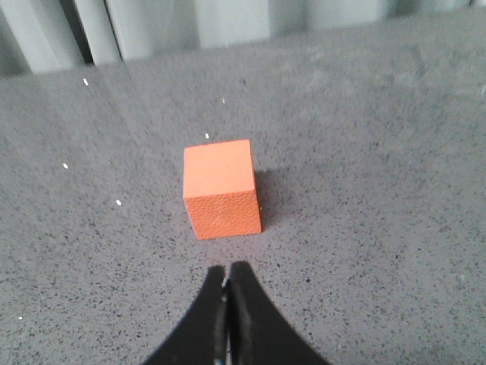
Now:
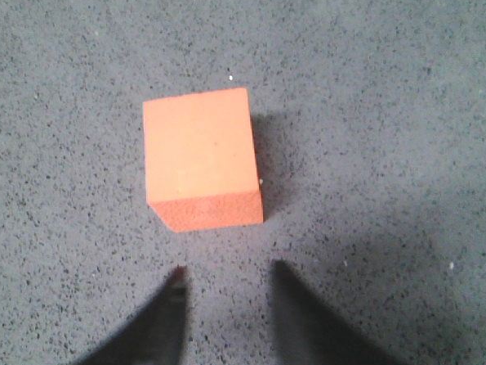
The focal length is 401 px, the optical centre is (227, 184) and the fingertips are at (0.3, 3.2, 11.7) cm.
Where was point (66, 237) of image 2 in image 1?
[121, 244]
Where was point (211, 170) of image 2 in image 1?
[225, 180]
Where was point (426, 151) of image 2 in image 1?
[376, 189]
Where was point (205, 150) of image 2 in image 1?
[221, 170]
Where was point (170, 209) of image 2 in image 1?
[197, 206]
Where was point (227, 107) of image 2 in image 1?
[236, 149]
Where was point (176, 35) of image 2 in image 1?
[207, 129]
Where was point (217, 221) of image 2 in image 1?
[229, 226]
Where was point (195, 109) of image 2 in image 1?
[216, 150]
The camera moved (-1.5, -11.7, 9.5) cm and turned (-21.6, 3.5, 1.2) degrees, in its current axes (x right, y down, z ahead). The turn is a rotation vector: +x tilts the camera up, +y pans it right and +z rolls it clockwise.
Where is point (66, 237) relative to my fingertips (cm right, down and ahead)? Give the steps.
In image 1: (121, 244)
Lens distortion: small
With the camera's turn undone = (121, 244) rotated by (21.6, -3.5, -1.2) degrees = (92, 93)
Shift in y = 93 - 237 = -144 px
Pixels from centre = 93 - 184 = -91 px
Depth = (focal length × move down - pixels from centre × move ahead) / shift = (401 × (-11.7) - (-91) × 9.5) / (-144) = (-4691.7 - (-864.5)) / (-144) = -3827.2 / (-144) = 26.6 cm
Right of the camera = (x - centre x) × depth / focal length = (66 - 227) × 26.6 / 401 = -10.7 cm
Down from the camera = (y - centre y) × depth / focal length = (237 - 184) × 26.6 / 401 = 3.5 cm
From the fingertips = (right, down, depth) - fingertips = (-10.7, 3.5, 26.6) - (0.3, 3.2, 11.7) = (-11.0, 0.3, 14.9) cm
Would the fingertips close on that exact spot? no
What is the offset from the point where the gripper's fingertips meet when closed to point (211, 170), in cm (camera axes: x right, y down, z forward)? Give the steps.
In image 1: (225, 180)
Lens distortion: small
With the camera's turn undone = (225, 180) rotated by (21.6, -3.5, -1.2) degrees = (197, 21)
Shift in y = 21 - 170 = -149 px
Pixels from centre = 21 - 184 = -163 px
Depth = (focal length × move down - pixels from centre × move ahead) / shift = (401 × (-11.7) - (-163) × 9.5) / (-149) = (-4691.7 - (-1548.5)) / (-149) = -3143.2 / (-149) = 21.1 cm
Right of the camera = (x - centre x) × depth / focal length = (211 - 227) × 21.1 / 401 = -0.8 cm
Down from the camera = (y - centre y) × depth / focal length = (170 - 184) × 21.1 / 401 = -0.7 cm
From the fingertips = (right, down, depth) - fingertips = (-0.8, -0.7, 21.1) - (0.3, 3.2, 11.7) = (-1.1, -3.9, 9.4) cm
Would the fingertips close on that exact spot? no
